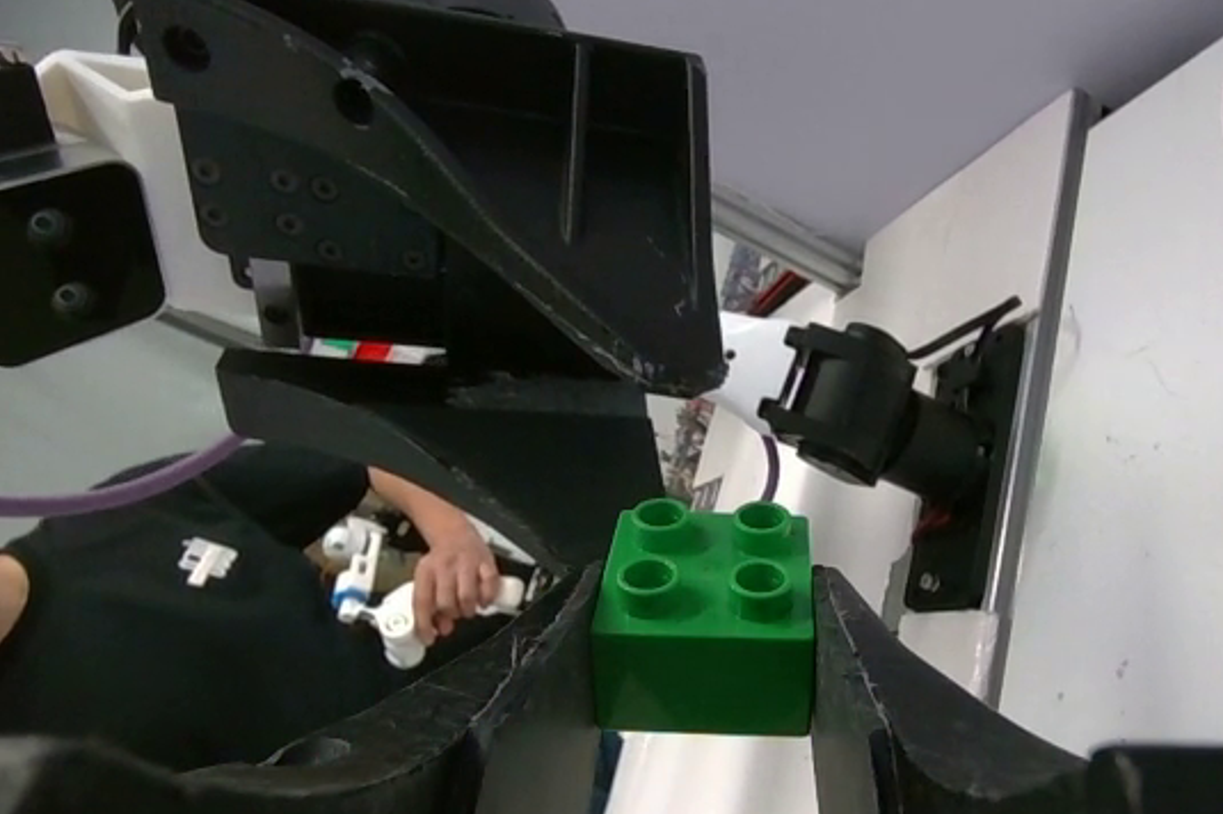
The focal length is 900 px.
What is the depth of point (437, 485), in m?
0.20
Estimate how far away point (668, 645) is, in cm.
12.3
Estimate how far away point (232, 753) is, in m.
0.94
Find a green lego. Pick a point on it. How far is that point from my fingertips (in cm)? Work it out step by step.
Where the fingertips would meet: pixel (708, 580), depth ≈ 14.9 cm
Green lego: pixel (705, 611), depth ≈ 12.7 cm
Ahead = object depth - fingertip depth = 12.7 - 14.9 = -2.2 cm
Right of the fingertips ≈ 0.0 cm
Down from the fingertips ≈ 0.2 cm
Straight-line distance = sqrt(ahead^2 + right^2 + down^2) = sqrt((-2.2)^2 + 0.0^2 + 0.2^2) = 2.2 cm
